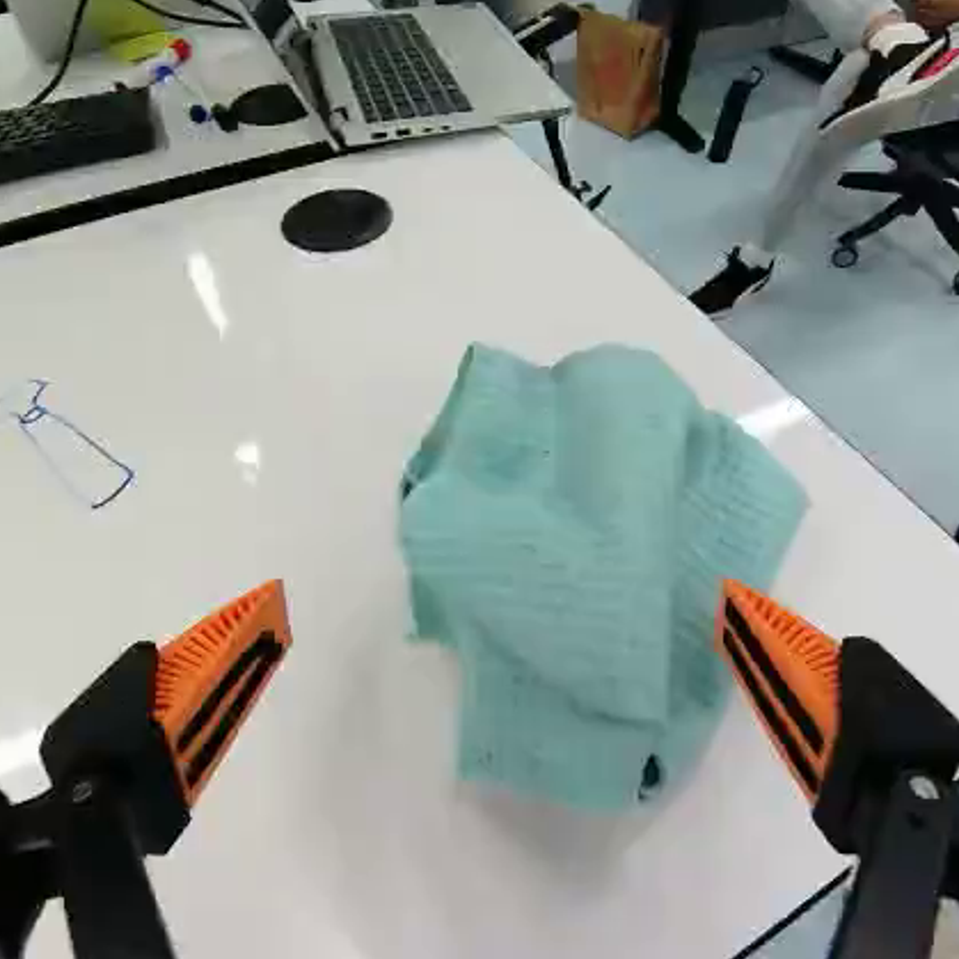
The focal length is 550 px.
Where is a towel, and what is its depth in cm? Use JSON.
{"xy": [568, 555], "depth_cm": 22.2}
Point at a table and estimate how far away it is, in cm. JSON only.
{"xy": [900, 614], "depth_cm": 25.8}
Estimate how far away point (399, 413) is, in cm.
33.2
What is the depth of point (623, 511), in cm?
23.0
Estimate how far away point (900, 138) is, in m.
1.356
